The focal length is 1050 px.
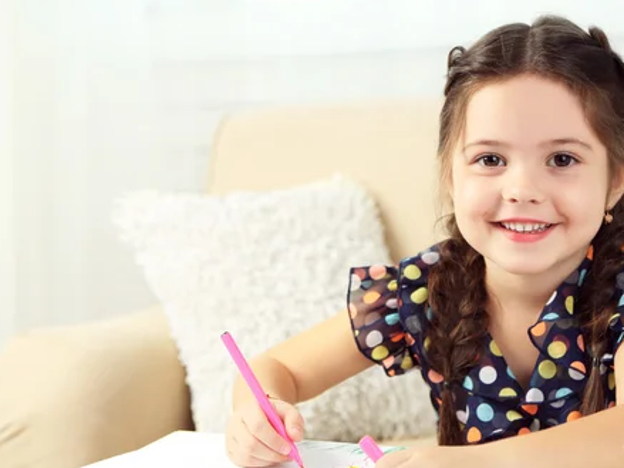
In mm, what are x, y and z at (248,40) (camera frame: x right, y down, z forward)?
(-128, -386, 2109)

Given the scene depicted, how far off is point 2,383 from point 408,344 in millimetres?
609

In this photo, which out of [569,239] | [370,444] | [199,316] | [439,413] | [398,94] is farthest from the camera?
[398,94]

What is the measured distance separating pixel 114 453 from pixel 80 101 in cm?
99

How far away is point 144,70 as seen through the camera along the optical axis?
2.18 metres

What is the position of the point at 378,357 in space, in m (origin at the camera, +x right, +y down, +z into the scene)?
(0.07, 0.13, 1.14)

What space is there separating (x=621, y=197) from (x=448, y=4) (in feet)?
2.99

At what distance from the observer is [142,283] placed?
2238 millimetres

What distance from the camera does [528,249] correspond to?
3.14 feet

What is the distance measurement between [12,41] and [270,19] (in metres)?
0.53

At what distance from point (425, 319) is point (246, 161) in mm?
821

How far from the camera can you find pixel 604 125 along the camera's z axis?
982 mm

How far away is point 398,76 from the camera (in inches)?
78.2

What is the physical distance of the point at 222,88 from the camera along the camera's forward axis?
2.15 metres

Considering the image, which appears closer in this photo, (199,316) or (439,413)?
(439,413)

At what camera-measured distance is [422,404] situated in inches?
60.8

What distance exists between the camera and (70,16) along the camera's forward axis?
219cm

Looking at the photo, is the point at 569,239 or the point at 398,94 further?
the point at 398,94

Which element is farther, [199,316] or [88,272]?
[88,272]

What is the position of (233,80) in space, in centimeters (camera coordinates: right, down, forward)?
(-16, -31, 214)

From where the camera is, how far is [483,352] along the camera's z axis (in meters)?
1.08

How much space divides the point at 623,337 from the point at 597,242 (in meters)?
0.13

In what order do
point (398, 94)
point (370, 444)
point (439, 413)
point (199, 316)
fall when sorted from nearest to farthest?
point (370, 444)
point (439, 413)
point (199, 316)
point (398, 94)
